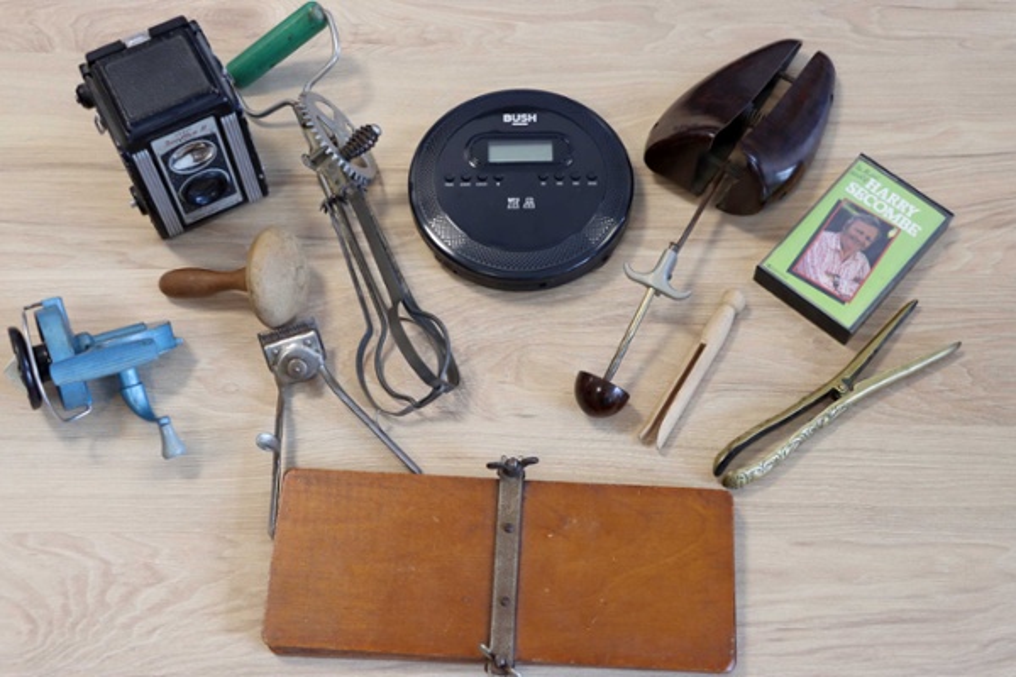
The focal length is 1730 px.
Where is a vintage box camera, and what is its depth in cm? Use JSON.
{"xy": [173, 124], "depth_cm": 101.8}
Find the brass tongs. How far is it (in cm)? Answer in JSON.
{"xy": [825, 417], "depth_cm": 104.3}
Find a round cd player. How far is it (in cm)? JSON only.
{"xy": [520, 190], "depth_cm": 109.6}
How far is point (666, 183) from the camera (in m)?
1.13
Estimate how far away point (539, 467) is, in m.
1.05
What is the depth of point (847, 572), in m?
1.02
